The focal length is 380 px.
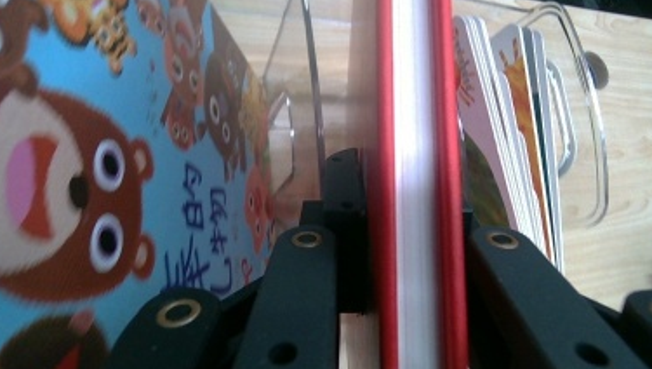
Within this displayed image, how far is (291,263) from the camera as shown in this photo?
70 mm

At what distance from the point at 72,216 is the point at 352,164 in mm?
68

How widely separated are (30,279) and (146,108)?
0.191ft

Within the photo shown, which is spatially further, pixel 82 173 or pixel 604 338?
pixel 82 173

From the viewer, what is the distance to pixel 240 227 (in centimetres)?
19.6

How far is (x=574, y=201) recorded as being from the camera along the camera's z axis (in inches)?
15.43

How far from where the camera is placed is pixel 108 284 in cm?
8.9

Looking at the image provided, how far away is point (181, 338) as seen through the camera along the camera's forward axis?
56 mm

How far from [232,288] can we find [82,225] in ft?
0.327

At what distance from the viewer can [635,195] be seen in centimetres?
42.3

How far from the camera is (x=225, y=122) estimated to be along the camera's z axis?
0.608 ft

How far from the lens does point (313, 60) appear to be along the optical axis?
18.1cm

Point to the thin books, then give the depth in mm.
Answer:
(503, 133), 195 mm

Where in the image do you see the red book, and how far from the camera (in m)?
(418, 141), 0.065 m

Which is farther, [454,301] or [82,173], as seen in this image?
[82,173]

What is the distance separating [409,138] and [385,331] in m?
0.033

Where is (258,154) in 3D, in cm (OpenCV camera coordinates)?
(-4.4, -2.0, 24.9)

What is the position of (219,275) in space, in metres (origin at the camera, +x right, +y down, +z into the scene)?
(-0.044, 0.038, 0.160)

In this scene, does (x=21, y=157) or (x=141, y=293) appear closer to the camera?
(x=21, y=157)
